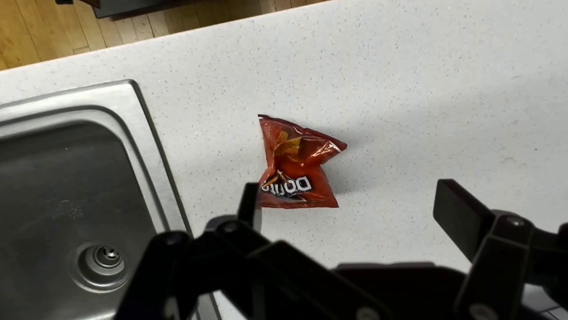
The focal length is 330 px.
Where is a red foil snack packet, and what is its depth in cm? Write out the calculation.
Location: (300, 148)
Edges: (302, 127), (304, 207)
Apparent size = sqrt((304 - 302)^2 + (207 - 127)^2) = 80 px
Real size: about 10.5 cm
Depth = focal length * real size / apparent size = 330 * 10.5 / 80 = 43.3 cm
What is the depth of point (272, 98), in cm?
46.0
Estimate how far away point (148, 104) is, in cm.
44.1
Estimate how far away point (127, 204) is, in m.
0.60
